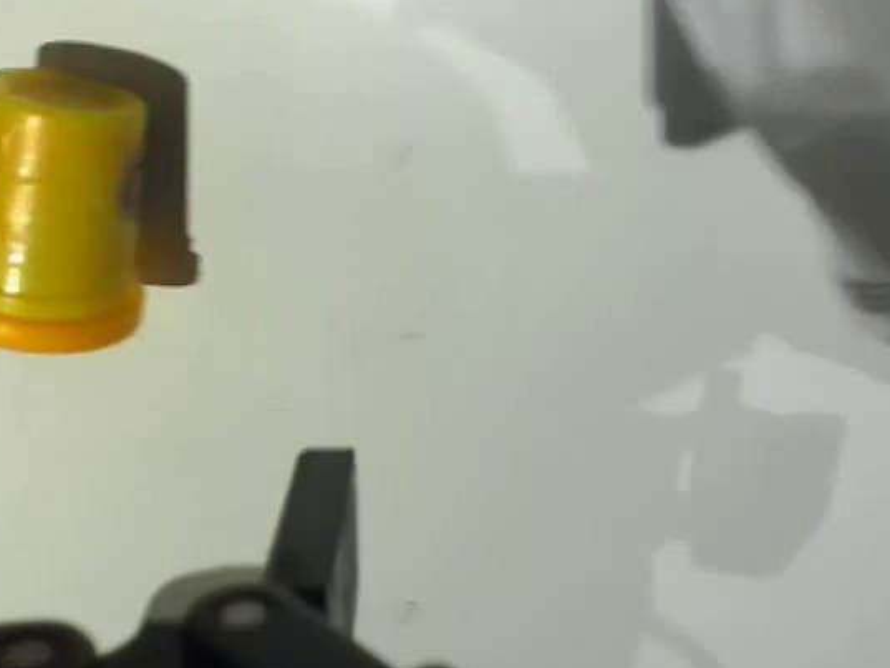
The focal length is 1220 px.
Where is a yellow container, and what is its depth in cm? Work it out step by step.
Pixel: (35, 290)
Endpoints: (23, 350), (88, 81)
Apparent span = sqrt((88 - 23)^2 + (350 - 81)^2) = 277 px
Real span: about 6.3 cm
Distance from the camera = focal length * real span / apparent span = 1220 * 6.3 / 277 = 27.7 cm
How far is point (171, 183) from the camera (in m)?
0.309
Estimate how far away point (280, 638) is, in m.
0.111
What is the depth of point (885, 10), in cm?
25.6
